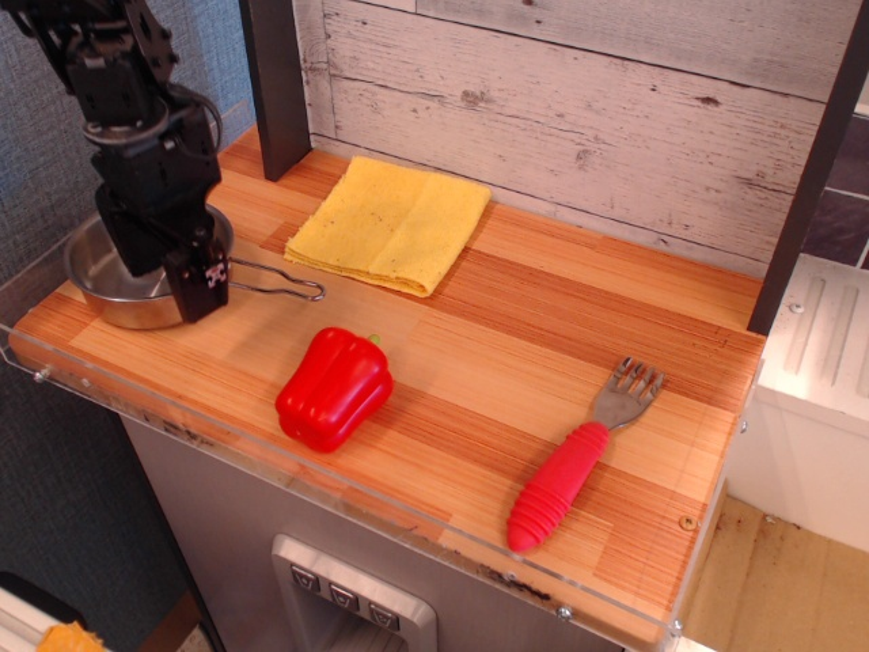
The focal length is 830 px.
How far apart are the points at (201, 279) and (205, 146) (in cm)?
6.6
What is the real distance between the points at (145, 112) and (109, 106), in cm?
1.6
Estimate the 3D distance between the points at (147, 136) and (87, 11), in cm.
6.7
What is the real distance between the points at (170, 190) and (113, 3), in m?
0.099
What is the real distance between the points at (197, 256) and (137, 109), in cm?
7.5
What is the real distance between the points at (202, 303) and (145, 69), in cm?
12.5
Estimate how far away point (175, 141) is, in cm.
39.8
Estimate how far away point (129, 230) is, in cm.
45.4
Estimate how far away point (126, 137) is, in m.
0.373
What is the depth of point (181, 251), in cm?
40.7
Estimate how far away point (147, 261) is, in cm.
47.3
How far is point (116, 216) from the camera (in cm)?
44.1
